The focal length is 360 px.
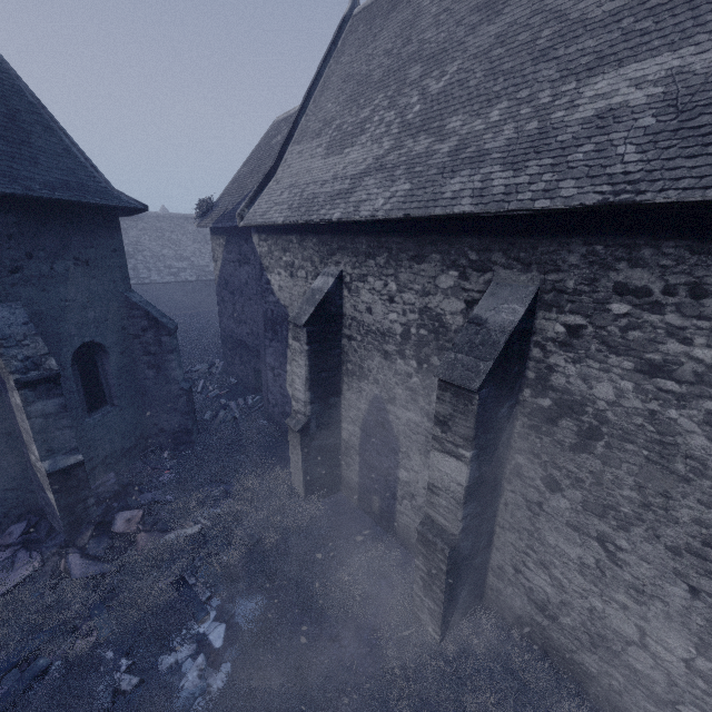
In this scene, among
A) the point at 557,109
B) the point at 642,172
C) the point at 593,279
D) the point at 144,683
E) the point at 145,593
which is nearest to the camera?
the point at 642,172

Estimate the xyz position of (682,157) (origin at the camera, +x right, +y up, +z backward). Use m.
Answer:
(2.99, 1.82, -3.26)

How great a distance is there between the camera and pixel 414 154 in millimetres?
6359

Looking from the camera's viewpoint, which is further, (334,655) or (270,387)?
(270,387)

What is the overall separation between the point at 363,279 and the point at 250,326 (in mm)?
8210

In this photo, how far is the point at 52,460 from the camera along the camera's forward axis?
7.02 metres

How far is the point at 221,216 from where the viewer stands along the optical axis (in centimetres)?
1373

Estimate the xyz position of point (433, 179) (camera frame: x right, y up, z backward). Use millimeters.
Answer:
(1209, 2757, -5566)

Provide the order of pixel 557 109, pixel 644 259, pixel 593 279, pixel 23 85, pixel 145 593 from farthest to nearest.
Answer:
pixel 23 85 → pixel 145 593 → pixel 557 109 → pixel 593 279 → pixel 644 259

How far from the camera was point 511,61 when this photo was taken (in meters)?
5.64

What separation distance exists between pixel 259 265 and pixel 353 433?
607 centimetres

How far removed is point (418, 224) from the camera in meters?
6.01

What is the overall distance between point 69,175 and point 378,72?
757cm

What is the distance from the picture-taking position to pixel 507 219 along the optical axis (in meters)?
4.82

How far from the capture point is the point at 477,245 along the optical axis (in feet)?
17.2

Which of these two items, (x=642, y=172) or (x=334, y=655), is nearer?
(x=642, y=172)

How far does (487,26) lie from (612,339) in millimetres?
6140

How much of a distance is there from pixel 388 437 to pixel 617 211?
547 cm

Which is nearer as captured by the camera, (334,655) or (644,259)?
(644,259)

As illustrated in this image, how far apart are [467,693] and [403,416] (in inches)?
168

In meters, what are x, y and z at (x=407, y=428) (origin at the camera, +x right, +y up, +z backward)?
(1.04, -1.46, -7.14)

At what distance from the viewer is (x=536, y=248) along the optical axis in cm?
460

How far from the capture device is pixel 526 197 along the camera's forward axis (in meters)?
4.19
